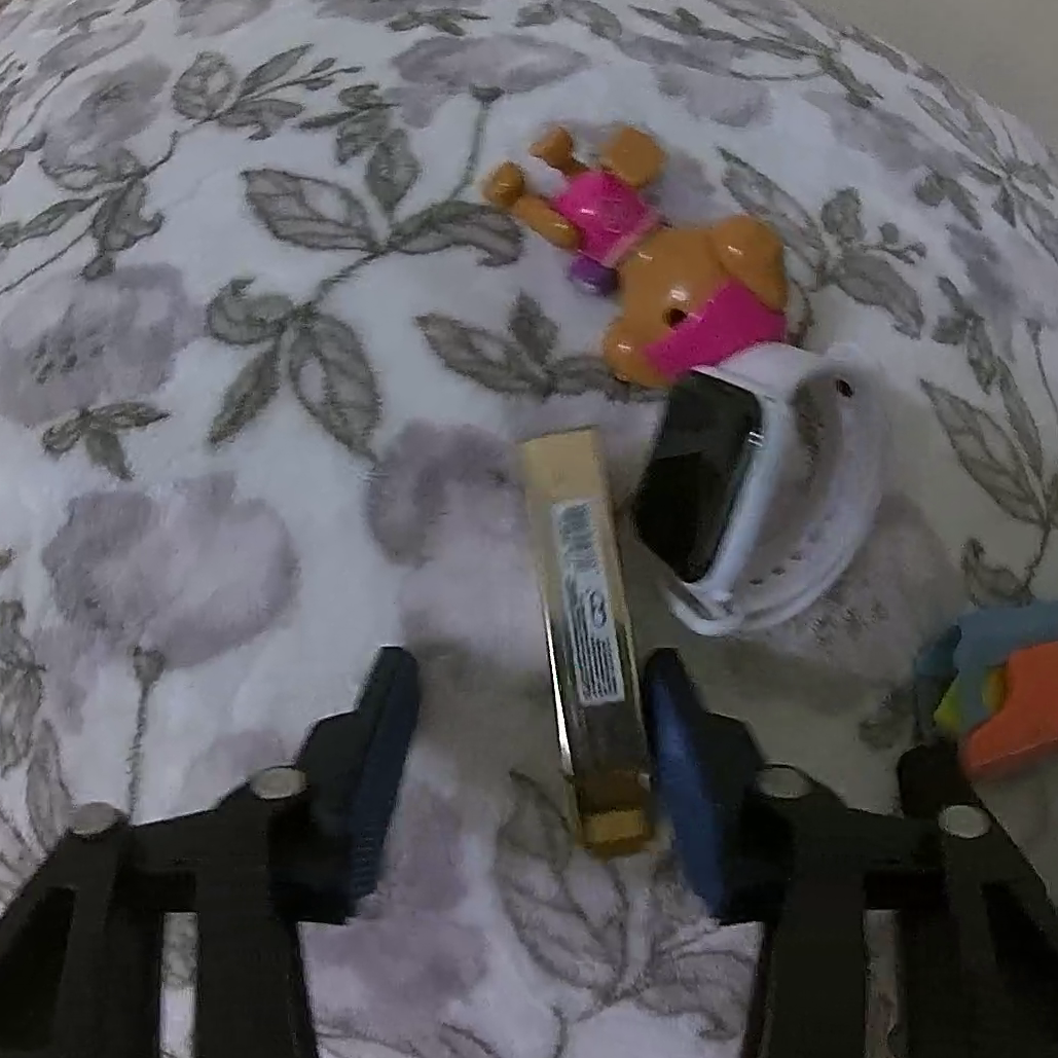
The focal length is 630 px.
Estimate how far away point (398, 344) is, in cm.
14.4
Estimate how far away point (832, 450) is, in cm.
13.3
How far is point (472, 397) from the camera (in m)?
0.141
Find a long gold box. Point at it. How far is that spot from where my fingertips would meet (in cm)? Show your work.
Where the fingertips would meet: pixel (521, 668), depth: about 13.1 cm
Long gold box: pixel (588, 620), depth: about 11.1 cm
Ahead = object depth - fingertip depth = 11.1 - 13.1 = -2.0 cm
Right of the fingertips: about 1.2 cm
Down from the fingertips: about -1.4 cm
Distance = sqrt(ahead^2 + right^2 + down^2) = sqrt((-2.0)^2 + 1.2^2 + (-1.4)^2) = 2.7 cm
